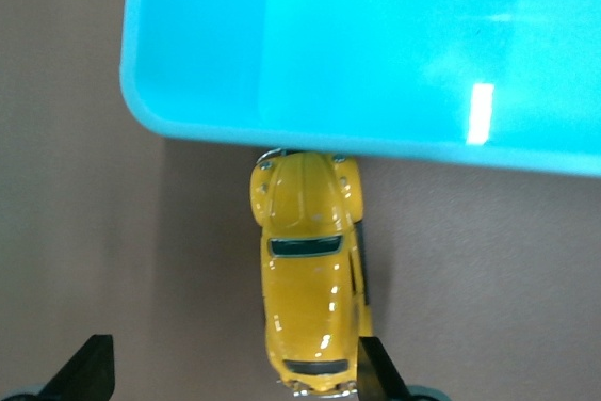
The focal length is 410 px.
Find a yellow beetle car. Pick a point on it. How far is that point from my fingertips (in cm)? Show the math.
Where the fingertips would meet: pixel (237, 345), depth ≈ 16.4 cm
Yellow beetle car: pixel (306, 194), depth ≈ 16.3 cm
Ahead = object depth - fingertip depth = 16.3 - 16.4 = -0.1 cm
Right of the fingertips ≈ 2.7 cm
Down from the fingertips ≈ -6.0 cm
Distance = √(ahead² + right² + down²) = √((-0.1)² + 2.7² + (-6.0)²) = 6.6 cm
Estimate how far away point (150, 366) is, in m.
0.213
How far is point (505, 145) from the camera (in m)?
0.170
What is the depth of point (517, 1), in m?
0.166
